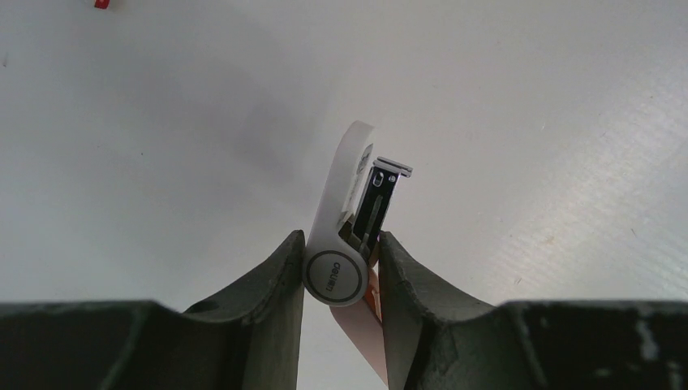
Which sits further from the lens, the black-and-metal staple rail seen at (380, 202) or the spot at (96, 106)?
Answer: the spot at (96, 106)
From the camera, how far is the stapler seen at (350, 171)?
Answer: about 0.119 m
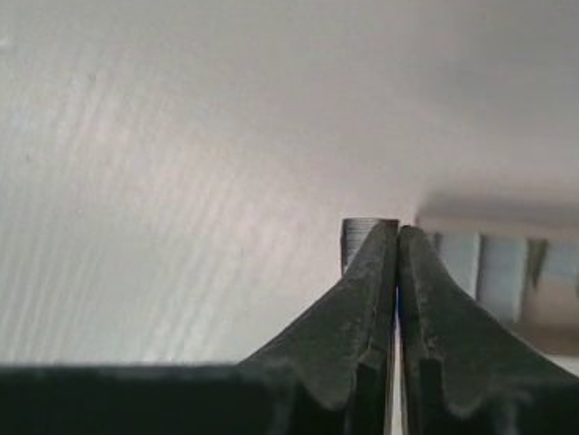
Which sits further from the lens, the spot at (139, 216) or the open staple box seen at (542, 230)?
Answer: the spot at (139, 216)
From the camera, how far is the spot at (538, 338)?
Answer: about 0.190 m
